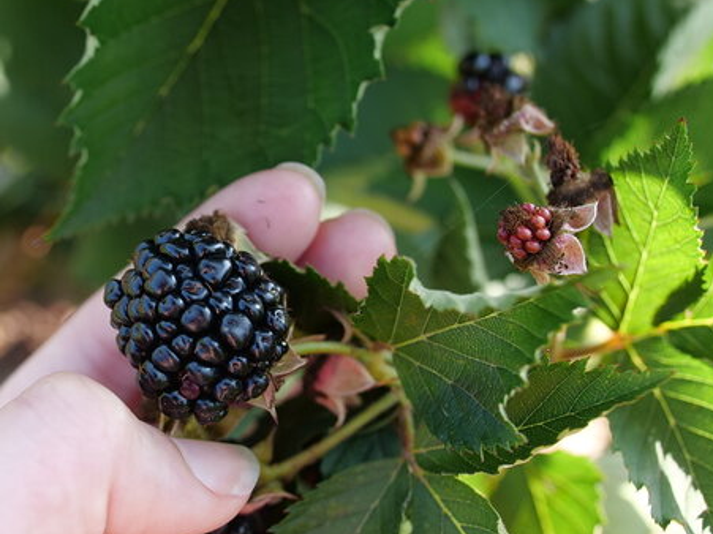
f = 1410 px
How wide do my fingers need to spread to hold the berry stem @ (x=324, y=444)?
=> ~0.2 cm
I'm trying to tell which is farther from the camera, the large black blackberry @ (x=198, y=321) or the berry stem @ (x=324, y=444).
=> the berry stem
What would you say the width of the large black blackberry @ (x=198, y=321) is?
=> ~2.3 cm
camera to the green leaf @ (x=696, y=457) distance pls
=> ~20.0 cm
